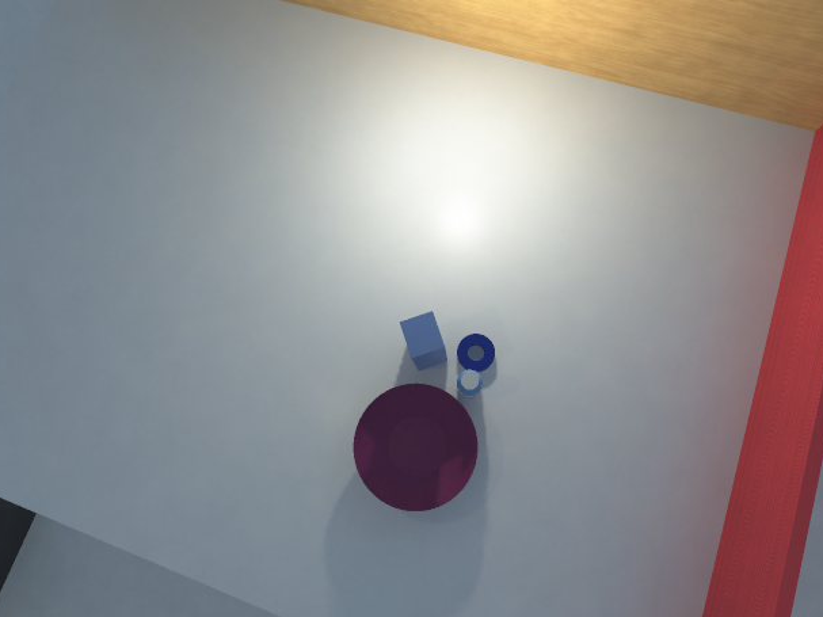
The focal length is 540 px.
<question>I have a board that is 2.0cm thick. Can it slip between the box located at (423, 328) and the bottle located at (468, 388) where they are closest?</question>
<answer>yes</answer>
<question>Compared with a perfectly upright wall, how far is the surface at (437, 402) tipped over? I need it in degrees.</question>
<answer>46 degrees</answer>
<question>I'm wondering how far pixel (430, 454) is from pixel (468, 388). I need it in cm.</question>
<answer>15.6cm</answer>
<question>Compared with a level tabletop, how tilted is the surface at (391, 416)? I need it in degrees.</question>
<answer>37 degrees</answer>
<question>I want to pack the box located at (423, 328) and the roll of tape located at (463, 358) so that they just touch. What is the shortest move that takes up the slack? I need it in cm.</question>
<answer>1.9cm</answer>
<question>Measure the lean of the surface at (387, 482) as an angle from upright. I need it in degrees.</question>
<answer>48 degrees</answer>
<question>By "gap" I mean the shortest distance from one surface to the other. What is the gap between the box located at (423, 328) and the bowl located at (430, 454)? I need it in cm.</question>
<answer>3.0cm</answer>
